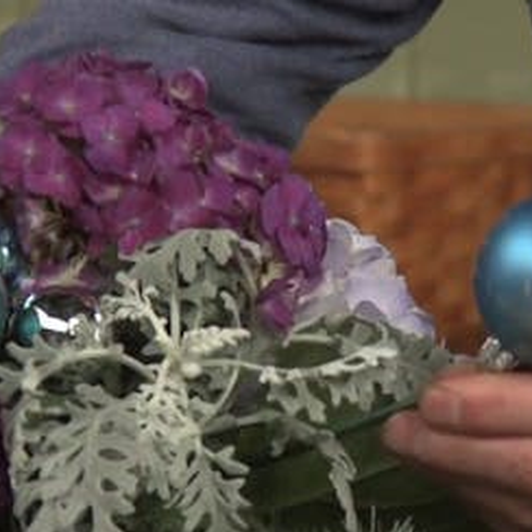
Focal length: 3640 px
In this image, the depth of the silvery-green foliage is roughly one hundred thirty-nine centimetres.
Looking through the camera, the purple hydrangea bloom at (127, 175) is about one hundred forty-four centimetres away.
